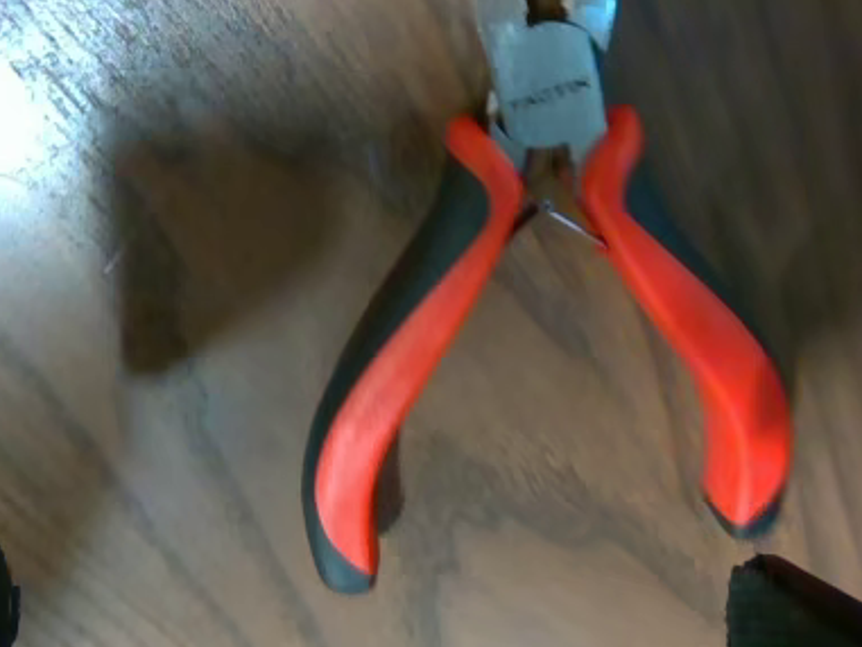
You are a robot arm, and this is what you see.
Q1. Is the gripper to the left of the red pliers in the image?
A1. Yes.

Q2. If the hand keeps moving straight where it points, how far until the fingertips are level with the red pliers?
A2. About 2.5 cm.

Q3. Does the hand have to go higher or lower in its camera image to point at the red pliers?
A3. Up.

